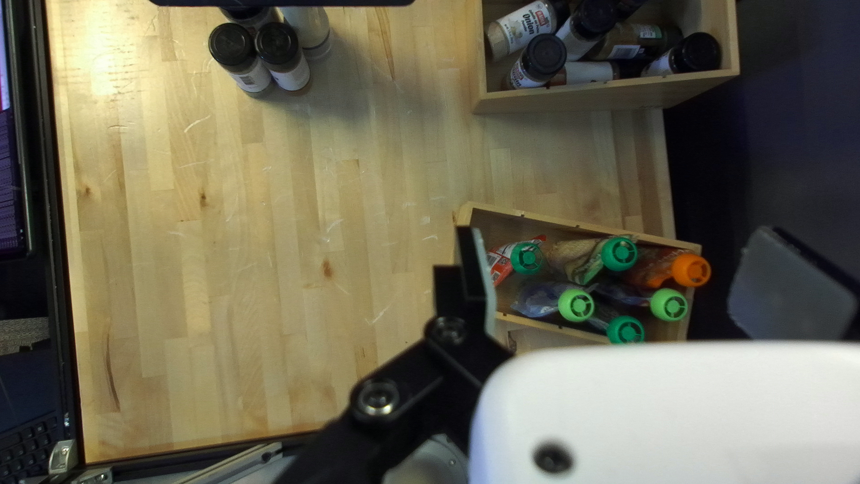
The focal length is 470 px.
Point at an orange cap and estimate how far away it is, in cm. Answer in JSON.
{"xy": [691, 268], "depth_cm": 45.0}
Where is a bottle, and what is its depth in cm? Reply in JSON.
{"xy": [231, 42], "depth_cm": 48.0}
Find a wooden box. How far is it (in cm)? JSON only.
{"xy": [509, 226], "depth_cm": 60.6}
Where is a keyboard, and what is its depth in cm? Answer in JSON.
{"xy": [28, 442], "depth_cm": 55.6}
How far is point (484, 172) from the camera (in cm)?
60.9
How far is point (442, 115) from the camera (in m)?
0.606
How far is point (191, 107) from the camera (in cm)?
58.0
